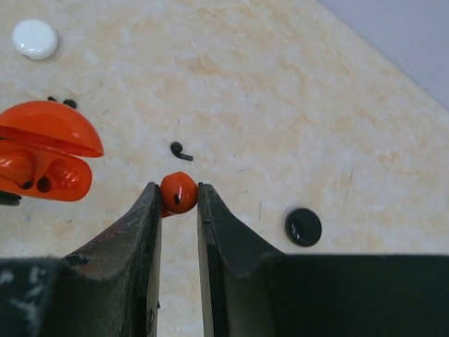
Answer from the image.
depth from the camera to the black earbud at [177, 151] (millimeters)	441
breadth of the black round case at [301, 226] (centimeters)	4.7
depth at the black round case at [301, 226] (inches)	17.8
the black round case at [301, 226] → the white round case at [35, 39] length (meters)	0.391
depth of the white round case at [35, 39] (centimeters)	41.4
